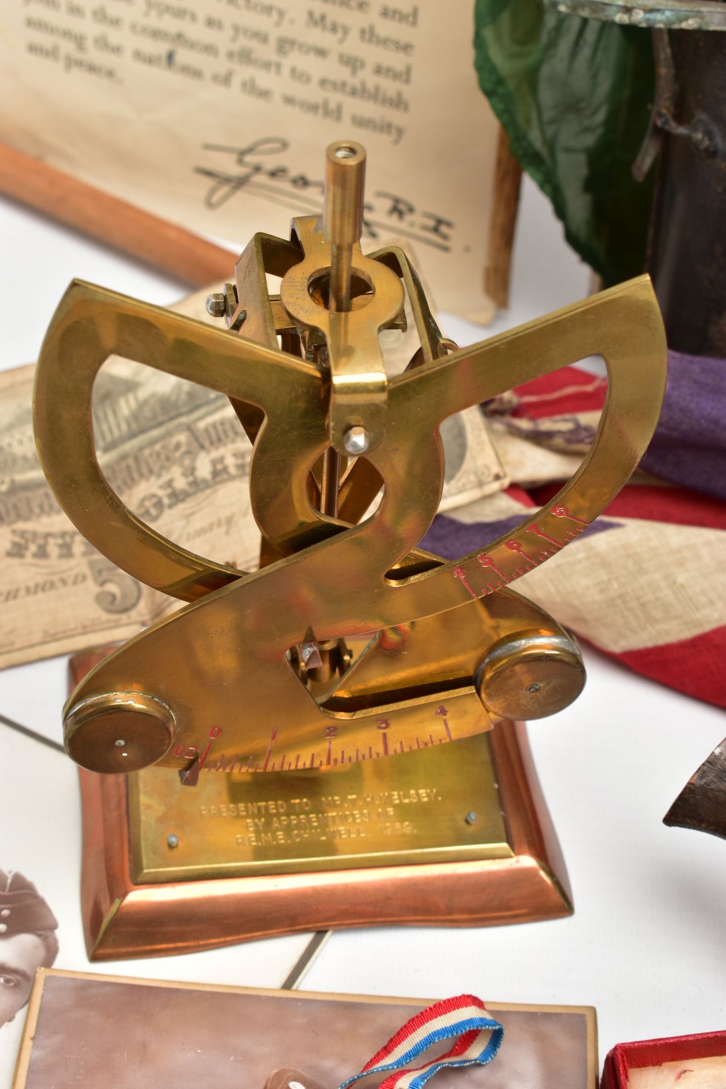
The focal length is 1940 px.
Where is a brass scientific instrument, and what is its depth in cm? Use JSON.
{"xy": [329, 611], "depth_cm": 42.6}
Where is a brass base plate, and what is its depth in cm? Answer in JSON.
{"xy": [307, 870], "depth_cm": 46.9}
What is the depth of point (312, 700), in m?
0.446
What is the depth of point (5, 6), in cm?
66.2
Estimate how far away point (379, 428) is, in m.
0.390
